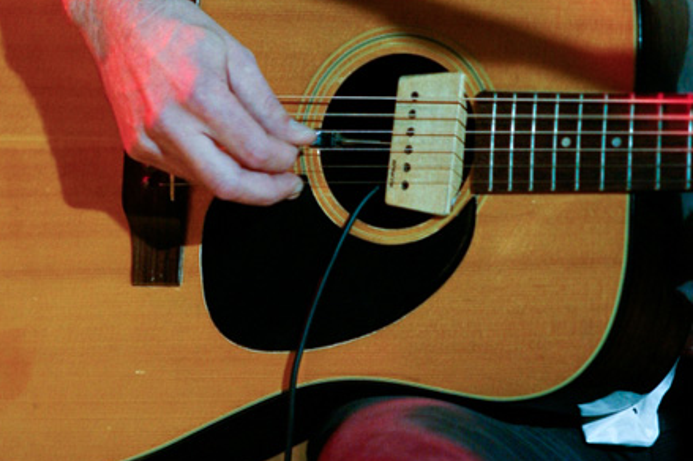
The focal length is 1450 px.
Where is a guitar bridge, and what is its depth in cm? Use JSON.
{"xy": [155, 223], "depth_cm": 91.6}
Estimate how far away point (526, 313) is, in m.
0.887
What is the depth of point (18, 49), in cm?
94.9
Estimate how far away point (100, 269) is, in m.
0.918
